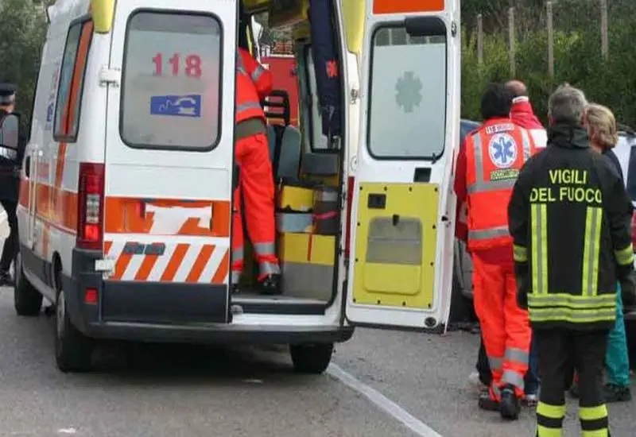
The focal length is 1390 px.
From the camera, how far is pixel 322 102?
9688 mm

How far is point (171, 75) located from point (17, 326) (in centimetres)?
387

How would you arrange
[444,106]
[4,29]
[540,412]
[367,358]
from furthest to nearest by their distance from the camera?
[4,29] > [367,358] > [444,106] > [540,412]

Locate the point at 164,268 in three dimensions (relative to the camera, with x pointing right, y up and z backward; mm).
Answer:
(-925, -300, -8414)

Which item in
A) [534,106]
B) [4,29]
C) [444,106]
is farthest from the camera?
[4,29]

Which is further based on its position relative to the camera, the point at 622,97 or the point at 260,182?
the point at 622,97

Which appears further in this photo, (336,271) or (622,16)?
(622,16)

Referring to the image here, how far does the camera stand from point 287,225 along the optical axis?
9.39 m

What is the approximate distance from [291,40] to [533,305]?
4.82 metres

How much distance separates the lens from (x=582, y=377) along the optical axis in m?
6.50

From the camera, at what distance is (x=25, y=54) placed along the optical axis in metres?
44.3

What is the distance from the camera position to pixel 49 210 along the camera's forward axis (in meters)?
9.80

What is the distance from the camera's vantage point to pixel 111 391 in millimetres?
8625

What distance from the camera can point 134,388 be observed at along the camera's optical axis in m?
8.74

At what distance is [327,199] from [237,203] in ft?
1.96

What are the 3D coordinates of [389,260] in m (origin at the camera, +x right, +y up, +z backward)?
(0.41, -0.24, -8.11)

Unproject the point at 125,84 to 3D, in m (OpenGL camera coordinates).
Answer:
(-1.16, 0.81, -8.39)

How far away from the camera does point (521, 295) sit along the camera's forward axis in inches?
261

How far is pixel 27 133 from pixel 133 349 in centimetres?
357

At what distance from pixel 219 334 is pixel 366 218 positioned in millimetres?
1186

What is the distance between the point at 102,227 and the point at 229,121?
101cm

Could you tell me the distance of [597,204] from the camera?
6.44 m

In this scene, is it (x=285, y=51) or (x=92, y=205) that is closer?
(x=92, y=205)
